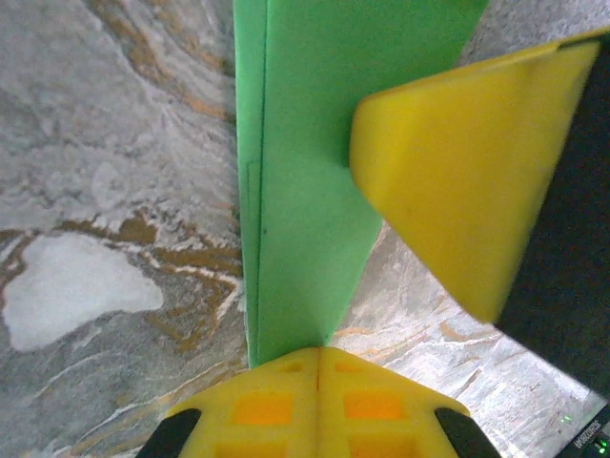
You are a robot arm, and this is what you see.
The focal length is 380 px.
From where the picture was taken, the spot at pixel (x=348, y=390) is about 6.9 cm away.
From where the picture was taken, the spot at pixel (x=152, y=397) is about 7.1 cm away.
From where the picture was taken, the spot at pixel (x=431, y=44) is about 7.6 cm away.
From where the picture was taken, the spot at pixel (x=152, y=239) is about 6.0 cm away.
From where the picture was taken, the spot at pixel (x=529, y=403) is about 21.8 cm away.
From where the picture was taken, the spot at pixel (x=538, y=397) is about 22.5 cm away.
